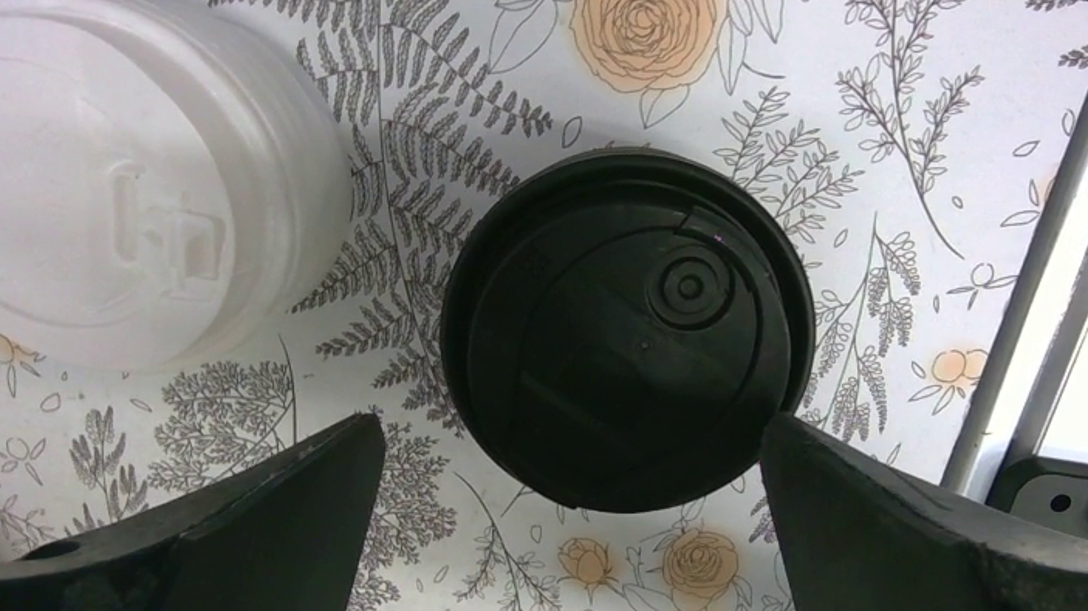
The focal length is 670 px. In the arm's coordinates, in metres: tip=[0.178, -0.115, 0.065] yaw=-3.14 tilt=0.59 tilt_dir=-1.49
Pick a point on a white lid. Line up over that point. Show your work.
White lid: at (71, 215)
Where the gripper would land: (569, 425)
Error right in the image ≈ -0.111 m
Error up in the image ≈ 0.047 m
Image right, in the arm's axes = (cos(yaw), sin(yaw)) = (cos(-3.14), sin(-3.14)) = (-1.000, -0.002)
Image up, in the arm's axes = (-sin(yaw), cos(yaw)) = (0.002, -1.000)
Move = error right × image right + error up × image up = -0.111 × (-1.000, -0.002) + 0.047 × (0.002, -1.000) = (0.111, -0.047) m
Target = tip + move = (0.178, -0.115) + (0.111, -0.047) = (0.289, -0.162) m
Length of the move = √(0.111² + (-0.047)²) = 0.121 m
Lined up already (within 0.02 m)? 0.121 ≥ 0.02, so no
